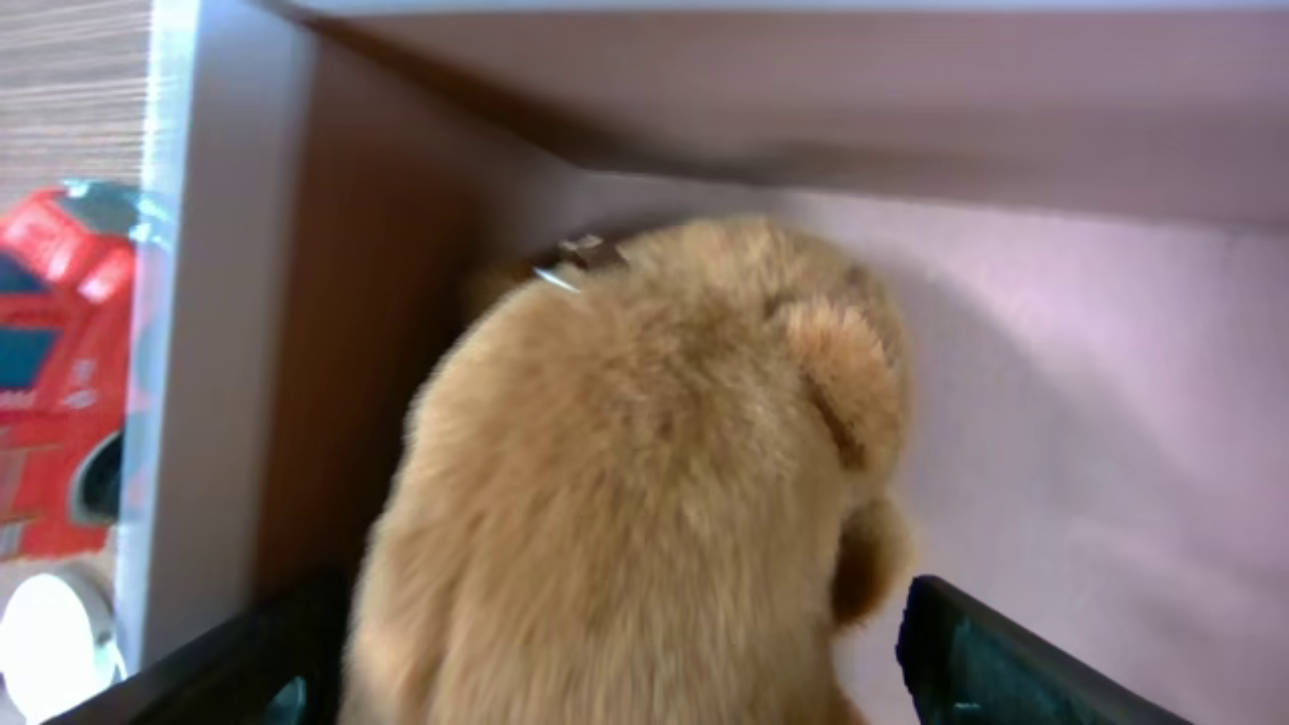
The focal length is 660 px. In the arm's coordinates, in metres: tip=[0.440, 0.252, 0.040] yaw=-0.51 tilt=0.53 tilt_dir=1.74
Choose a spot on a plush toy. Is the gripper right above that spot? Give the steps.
Plush toy: at (641, 532)
Where the gripper would land: (637, 599)
Gap right in the picture ≈ 0.008 m
Gap up in the picture ≈ 0.016 m
Picture right, in the arm's axes = (cos(yaw), sin(yaw)) = (cos(-0.51), sin(-0.51)) = (0.873, -0.488)
Picture up, in the arm's axes = (-sin(yaw), cos(yaw)) = (0.488, 0.873)
Move = gap right × picture right + gap up × picture up = 0.008 × (0.873, -0.488) + 0.016 × (0.488, 0.873) = (0.015, 0.010) m
Target = tip + move = (0.440, 0.252) + (0.015, 0.010) = (0.455, 0.262) m
Distance to move = √(0.015² + 0.010²) = 0.018 m
Lined up (within 0.02 m)? 0.018 < 0.02, so yes
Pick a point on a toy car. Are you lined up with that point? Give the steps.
Toy car: at (77, 230)
Where the gripper would land: (637, 599)
Gap right in the picture ≈ -0.150 m
Gap up in the picture ≈ 0.064 m
Picture right, in the arm's axes = (cos(yaw), sin(yaw)) = (cos(-0.51), sin(-0.51)) = (0.873, -0.488)
Picture up, in the arm's axes = (-sin(yaw), cos(yaw)) = (0.488, 0.873)
Move = gap right × picture right + gap up × picture up = -0.150 × (0.873, -0.488) + 0.064 × (0.488, 0.873) = (-0.100, 0.129) m
Target = tip + move = (0.440, 0.252) + (-0.100, 0.129) = (0.340, 0.381) m
Distance to move = √((-0.100)² + 0.129²) = 0.163 m
Lined up (within 0.02 m)? 0.163 ≥ 0.02, so no
